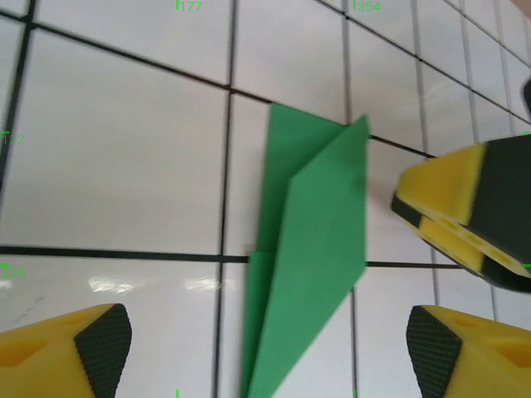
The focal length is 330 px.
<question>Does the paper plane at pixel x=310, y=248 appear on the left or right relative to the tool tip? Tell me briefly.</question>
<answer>My answer: right.</answer>
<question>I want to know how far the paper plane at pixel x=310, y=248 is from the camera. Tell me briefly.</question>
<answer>I'd say 0.202 m.</answer>
